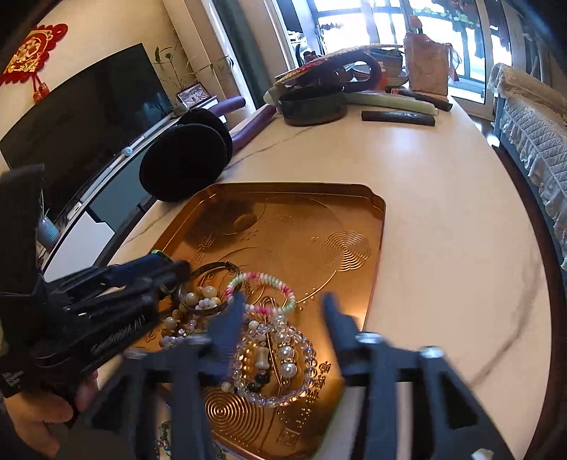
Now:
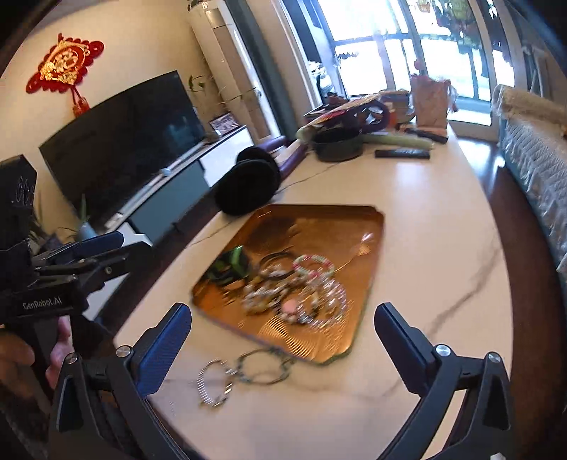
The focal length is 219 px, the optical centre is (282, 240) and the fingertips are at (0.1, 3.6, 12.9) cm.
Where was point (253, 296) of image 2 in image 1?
[172, 341]
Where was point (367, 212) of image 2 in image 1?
[356, 196]
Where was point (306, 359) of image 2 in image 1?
[248, 452]
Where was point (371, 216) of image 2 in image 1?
[363, 201]
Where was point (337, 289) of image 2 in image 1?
[300, 343]
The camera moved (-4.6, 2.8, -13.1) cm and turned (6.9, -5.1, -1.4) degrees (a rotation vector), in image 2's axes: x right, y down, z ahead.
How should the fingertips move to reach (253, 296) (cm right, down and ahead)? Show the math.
In image 1: (172, 341)
Lens distortion: too large to triangulate
Estimated depth ≈ 28.7 cm
Right of the camera ≈ -3.9 cm
Down from the camera ≈ 7.6 cm
From the fingertips = (right, down, depth) - fingertips = (-3.9, 7.6, 28.7) - (0.1, 3.6, 12.9) = (-4.0, 4.0, 15.8) cm
Would closing now pinch that exact spot? no
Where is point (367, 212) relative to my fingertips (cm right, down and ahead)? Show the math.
In image 1: (356, 196)
Lens distortion: small
Without the rotation = (356, 196) rotated by (-6.9, 5.1, 1.4) degrees = (378, 224)
Disparity in y = 224 - 212 = 12 px
Pixels from centre = 224 - 240 = -16 px
Depth = (focal length * move down - pixels from centre * move ahead) / disparity = (219 * 2.8 - (-16) * (-13.1)) / 12 = (613.2 - 209.6) / 12 = 403.6 / 12 = 33.6 cm
Right of the camera ≈ 13.9 cm
Down from the camera ≈ -4.6 cm
From the fingertips = (right, down, depth) - fingertips = (13.9, -4.6, 33.6) - (0.1, 3.6, 12.9) = (13.8, -8.2, 20.7) cm
Would closing now pinch that exact spot? no
